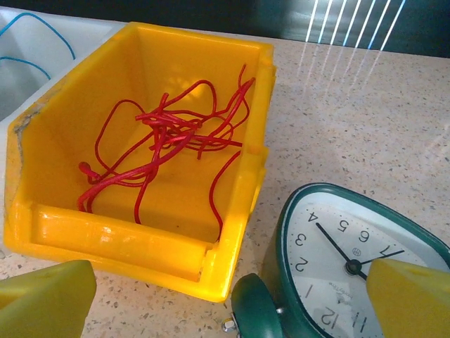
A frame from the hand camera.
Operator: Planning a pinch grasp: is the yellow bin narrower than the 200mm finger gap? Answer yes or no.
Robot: yes
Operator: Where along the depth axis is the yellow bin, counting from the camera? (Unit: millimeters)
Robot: The depth is 138mm.
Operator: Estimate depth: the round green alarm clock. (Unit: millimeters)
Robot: I'd estimate 135mm.
